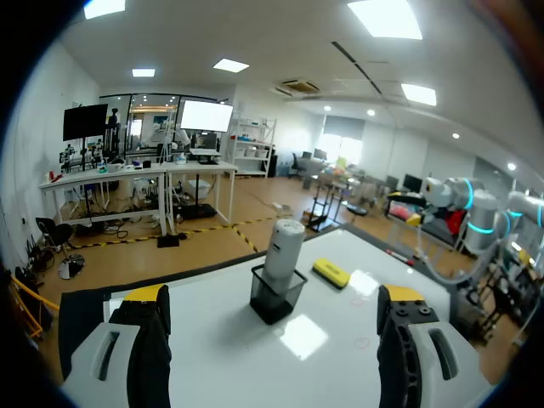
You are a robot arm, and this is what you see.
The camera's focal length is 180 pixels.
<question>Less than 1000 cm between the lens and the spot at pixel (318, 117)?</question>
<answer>yes</answer>
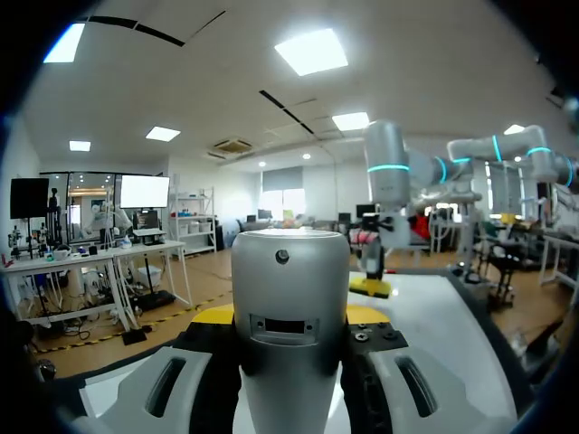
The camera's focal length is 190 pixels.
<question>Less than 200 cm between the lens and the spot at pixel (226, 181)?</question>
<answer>no</answer>
